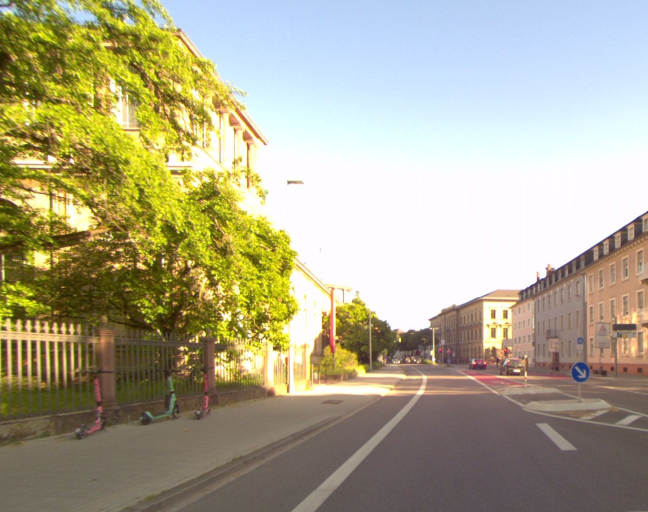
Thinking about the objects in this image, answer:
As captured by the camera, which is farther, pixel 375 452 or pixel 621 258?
pixel 621 258

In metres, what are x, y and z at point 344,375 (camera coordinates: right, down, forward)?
(1.26, 7.28, 28.25)

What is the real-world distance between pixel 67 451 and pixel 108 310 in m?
11.2

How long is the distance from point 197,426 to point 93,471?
4096 millimetres

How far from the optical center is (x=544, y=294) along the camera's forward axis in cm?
6205

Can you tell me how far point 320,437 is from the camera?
9974mm

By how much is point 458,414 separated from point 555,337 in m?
49.6

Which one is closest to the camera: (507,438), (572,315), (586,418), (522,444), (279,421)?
(522,444)

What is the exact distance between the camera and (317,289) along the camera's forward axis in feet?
169

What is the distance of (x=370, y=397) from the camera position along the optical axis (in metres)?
18.2

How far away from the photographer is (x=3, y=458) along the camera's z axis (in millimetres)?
8215

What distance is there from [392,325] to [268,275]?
40.0m

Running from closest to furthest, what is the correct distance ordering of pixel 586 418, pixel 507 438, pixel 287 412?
pixel 507 438
pixel 586 418
pixel 287 412

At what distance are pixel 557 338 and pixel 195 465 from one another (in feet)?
162

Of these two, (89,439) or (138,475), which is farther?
(89,439)

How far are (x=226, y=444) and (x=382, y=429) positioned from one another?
11.2ft

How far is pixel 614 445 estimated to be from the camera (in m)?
6.56

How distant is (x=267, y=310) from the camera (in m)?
19.1

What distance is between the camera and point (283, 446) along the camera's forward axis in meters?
8.63

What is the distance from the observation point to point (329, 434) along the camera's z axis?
10091 millimetres

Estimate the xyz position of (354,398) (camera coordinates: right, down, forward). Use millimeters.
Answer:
(1158, 5556, 17935)

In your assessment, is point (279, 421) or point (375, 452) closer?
point (375, 452)

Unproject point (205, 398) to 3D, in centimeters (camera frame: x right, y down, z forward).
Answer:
(-287, 358, 1212)
